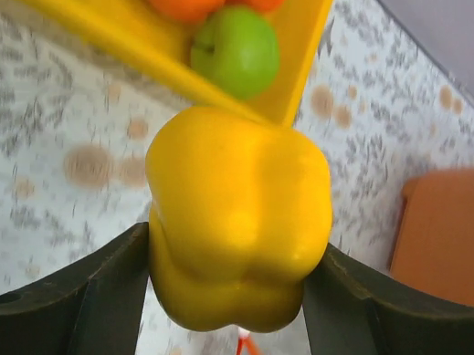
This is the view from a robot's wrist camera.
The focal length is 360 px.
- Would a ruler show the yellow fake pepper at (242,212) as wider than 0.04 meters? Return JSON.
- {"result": true}
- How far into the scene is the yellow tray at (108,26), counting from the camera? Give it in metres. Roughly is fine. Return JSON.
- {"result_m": 0.25}
